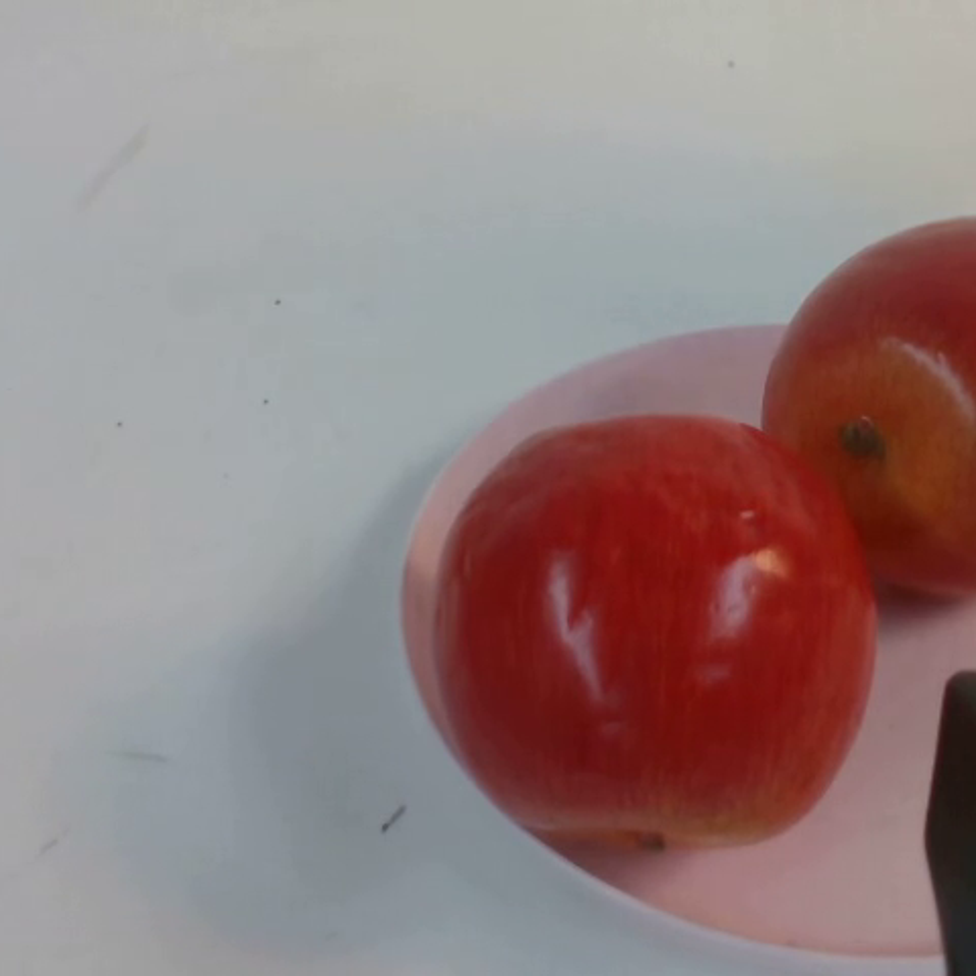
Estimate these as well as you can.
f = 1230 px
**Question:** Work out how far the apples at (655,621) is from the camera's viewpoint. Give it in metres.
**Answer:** 0.191m

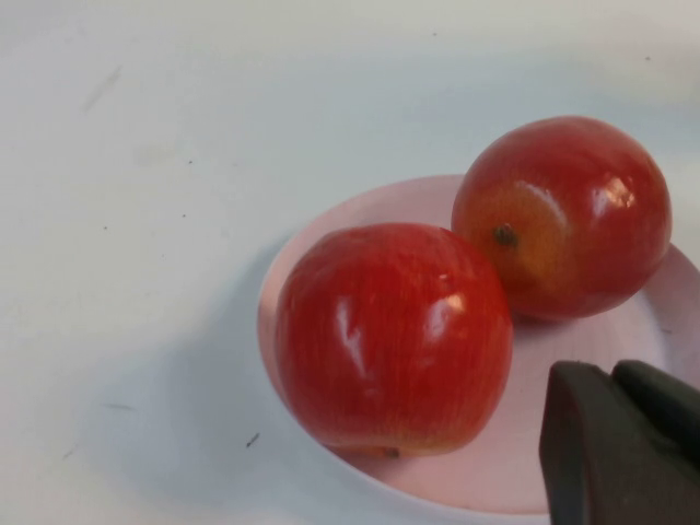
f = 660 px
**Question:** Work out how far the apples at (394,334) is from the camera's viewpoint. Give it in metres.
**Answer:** 0.191m

